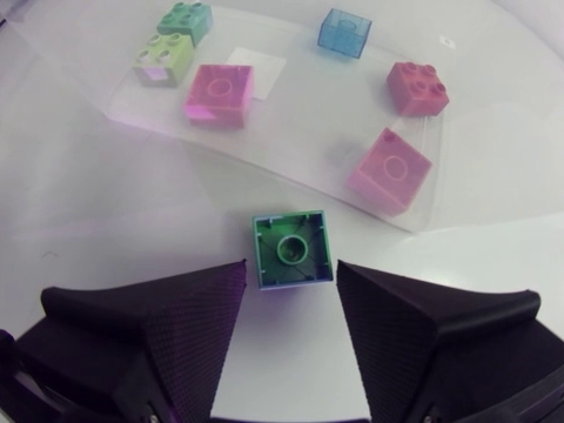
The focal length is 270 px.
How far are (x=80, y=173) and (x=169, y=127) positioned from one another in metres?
0.071

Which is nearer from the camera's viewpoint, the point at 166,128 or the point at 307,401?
the point at 307,401

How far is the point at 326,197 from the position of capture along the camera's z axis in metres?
0.141

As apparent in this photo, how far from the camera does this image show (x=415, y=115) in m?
0.157

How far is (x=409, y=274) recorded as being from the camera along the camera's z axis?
133 millimetres

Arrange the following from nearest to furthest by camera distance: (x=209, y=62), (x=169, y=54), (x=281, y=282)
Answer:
(x=281, y=282) → (x=169, y=54) → (x=209, y=62)

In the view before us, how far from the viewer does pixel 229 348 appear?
0.121m

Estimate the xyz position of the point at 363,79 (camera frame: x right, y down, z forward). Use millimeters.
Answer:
(56, -91, 162)

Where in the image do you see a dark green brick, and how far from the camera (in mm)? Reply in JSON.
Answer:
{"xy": [293, 249], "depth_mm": 114}

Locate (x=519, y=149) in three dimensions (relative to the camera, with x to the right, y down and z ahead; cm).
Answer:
(20.7, -5.1, 15.9)

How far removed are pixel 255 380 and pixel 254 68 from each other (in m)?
0.187

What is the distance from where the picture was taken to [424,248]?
13.6 cm

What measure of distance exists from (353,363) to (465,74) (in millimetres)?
245

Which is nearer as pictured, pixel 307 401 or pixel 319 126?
pixel 307 401

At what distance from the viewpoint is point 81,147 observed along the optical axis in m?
0.143

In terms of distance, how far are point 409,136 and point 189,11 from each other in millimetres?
181

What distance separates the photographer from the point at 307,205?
140mm

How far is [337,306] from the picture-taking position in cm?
12.8
